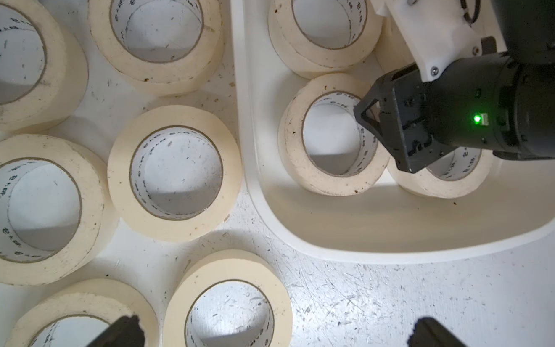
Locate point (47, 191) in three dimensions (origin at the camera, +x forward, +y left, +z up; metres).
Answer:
(0.265, 0.217, -0.016)

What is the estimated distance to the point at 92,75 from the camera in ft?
0.91

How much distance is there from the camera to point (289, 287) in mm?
302

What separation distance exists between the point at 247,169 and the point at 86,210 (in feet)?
0.48

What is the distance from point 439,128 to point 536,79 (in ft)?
0.20

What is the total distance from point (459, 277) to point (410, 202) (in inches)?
4.24

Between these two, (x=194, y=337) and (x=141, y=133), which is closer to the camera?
(x=141, y=133)

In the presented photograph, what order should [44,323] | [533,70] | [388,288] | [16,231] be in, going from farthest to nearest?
[388,288]
[16,231]
[44,323]
[533,70]

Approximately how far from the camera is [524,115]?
0.15m

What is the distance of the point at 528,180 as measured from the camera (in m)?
0.29

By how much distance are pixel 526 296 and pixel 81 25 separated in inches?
22.84

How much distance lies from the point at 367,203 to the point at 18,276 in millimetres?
326

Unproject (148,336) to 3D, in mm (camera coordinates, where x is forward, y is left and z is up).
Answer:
(250, 115, -135)

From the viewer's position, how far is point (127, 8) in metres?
0.27

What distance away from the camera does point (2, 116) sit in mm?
230

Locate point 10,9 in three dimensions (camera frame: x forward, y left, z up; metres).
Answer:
(0.235, 0.224, 0.129)

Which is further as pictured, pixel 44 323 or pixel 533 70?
pixel 44 323

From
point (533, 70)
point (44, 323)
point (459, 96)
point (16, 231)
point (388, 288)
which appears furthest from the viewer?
point (388, 288)

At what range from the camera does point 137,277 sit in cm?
27.7

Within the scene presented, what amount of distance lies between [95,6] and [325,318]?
359 millimetres

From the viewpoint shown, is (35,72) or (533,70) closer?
(533,70)

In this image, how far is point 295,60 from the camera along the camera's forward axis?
0.29m

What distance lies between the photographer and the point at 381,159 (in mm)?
277
